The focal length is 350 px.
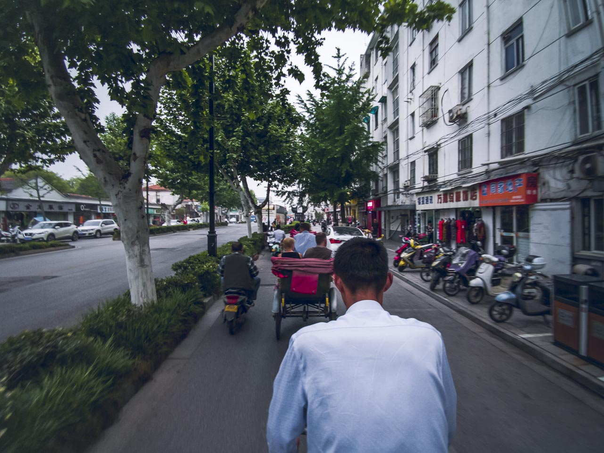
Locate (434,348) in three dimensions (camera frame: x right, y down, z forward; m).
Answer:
(0.46, 0.43, 1.23)

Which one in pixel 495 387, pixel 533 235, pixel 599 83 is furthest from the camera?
pixel 533 235

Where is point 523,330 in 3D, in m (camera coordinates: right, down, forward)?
(3.58, 1.69, 5.69)

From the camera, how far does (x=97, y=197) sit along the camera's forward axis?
149 ft

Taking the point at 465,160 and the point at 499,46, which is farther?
the point at 465,160

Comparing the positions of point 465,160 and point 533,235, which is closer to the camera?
point 533,235

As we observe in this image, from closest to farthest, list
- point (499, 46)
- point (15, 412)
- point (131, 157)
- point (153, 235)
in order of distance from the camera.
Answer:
point (15, 412) < point (131, 157) < point (499, 46) < point (153, 235)

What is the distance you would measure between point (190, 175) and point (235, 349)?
45.8ft

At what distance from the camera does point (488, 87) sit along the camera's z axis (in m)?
12.6

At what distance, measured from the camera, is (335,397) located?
115 centimetres

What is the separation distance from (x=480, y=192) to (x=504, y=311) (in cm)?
778

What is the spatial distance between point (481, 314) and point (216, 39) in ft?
21.9

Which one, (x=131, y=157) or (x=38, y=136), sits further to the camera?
(x=38, y=136)

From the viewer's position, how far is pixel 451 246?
626 inches

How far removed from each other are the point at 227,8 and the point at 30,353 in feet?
16.2

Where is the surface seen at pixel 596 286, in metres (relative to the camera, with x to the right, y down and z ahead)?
(3.46, 0.70, 4.13)

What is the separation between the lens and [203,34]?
5991 mm

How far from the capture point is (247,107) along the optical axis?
25.6ft

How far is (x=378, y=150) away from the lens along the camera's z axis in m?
26.4

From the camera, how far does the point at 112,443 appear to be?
2901 millimetres

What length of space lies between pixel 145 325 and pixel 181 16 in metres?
4.41

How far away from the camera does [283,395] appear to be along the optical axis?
4.18 ft

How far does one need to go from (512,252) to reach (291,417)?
28.9 ft
